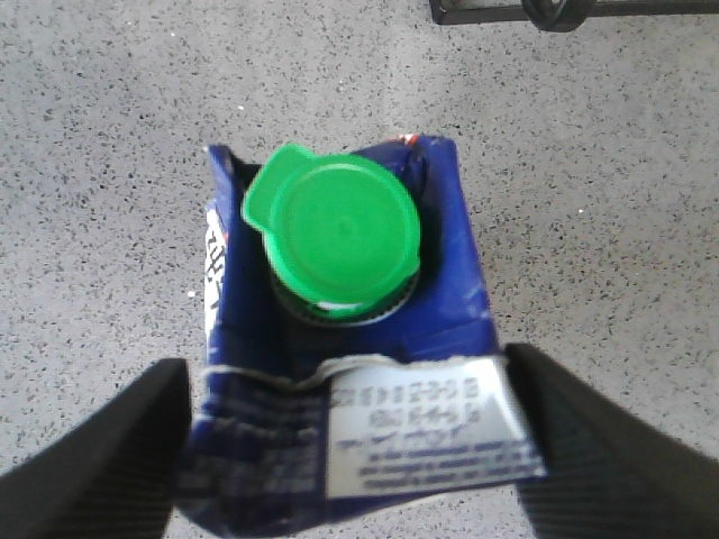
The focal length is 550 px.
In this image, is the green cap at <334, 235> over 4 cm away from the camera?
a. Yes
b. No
a
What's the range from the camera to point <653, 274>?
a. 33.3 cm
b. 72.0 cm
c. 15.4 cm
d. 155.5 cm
a
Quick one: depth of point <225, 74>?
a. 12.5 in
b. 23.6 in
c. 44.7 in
a
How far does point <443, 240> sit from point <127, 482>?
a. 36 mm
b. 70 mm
b
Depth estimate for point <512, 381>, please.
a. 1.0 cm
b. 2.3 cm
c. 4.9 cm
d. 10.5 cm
d
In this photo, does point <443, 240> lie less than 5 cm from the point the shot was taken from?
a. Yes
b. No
b
